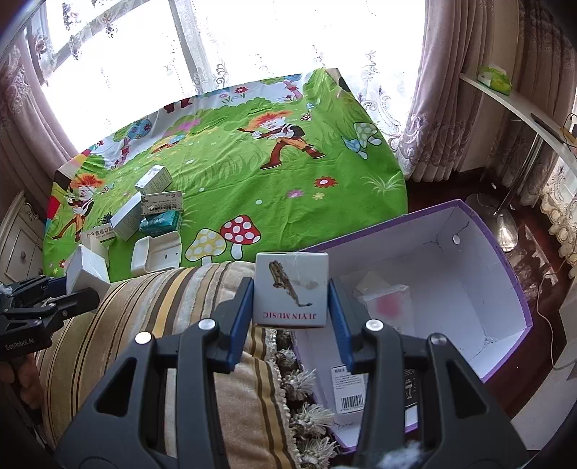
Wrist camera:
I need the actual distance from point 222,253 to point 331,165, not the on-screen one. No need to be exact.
around 23 centimeters
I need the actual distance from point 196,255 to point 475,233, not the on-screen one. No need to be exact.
around 43 centimeters
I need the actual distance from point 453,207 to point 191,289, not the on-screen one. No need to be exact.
around 37 centimeters
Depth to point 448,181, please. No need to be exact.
around 110 centimeters
